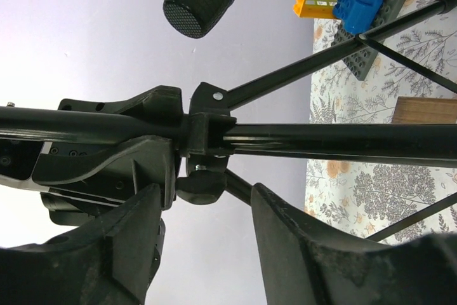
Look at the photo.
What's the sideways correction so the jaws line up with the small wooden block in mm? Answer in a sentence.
Relative to the jaws, the side-to-side position of the small wooden block is 216 mm to the right.
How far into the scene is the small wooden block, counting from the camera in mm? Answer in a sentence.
The small wooden block has a depth from the camera of 277 mm.
